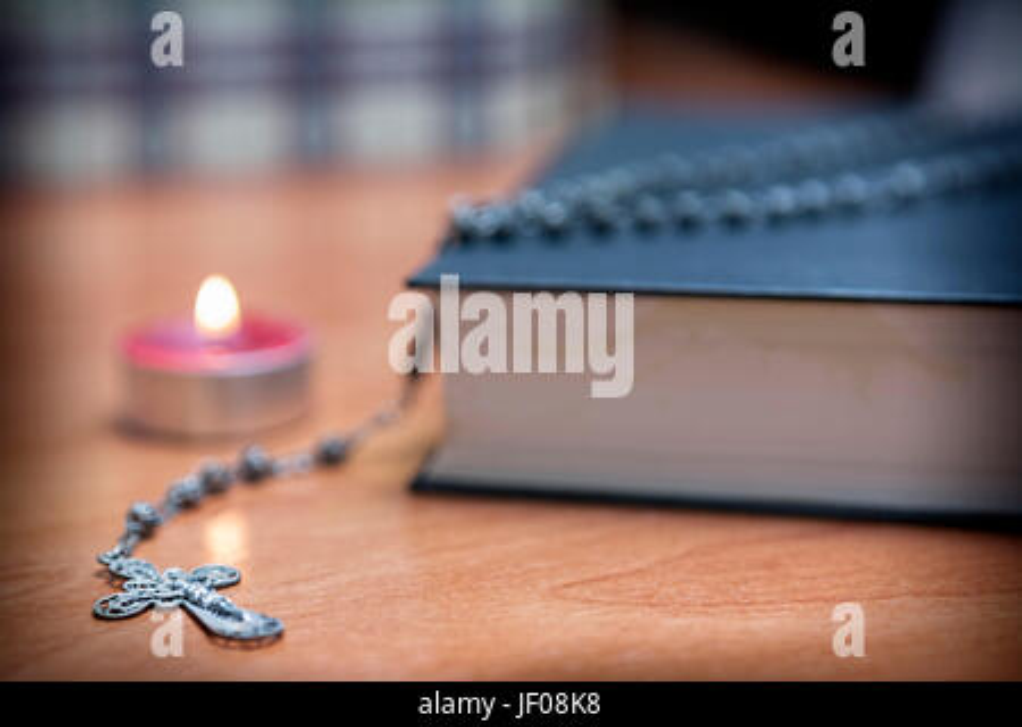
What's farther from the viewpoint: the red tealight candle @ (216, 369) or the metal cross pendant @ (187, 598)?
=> the red tealight candle
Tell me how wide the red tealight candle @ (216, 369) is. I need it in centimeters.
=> 4 cm
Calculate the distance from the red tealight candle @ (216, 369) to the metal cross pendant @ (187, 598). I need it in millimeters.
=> 82 mm
